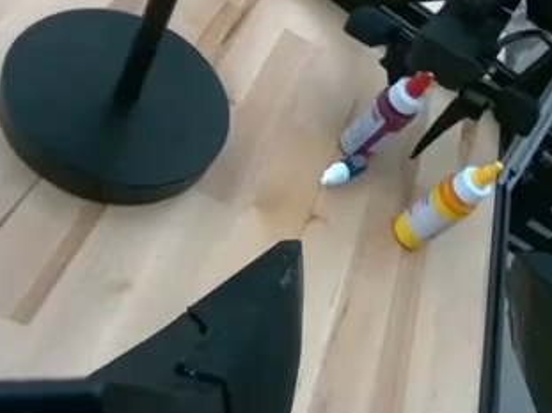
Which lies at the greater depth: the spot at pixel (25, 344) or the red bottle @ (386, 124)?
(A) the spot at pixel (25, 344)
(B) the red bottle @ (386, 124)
B
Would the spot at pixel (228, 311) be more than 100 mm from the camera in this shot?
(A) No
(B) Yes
A
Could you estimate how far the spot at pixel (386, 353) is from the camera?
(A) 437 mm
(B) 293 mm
A
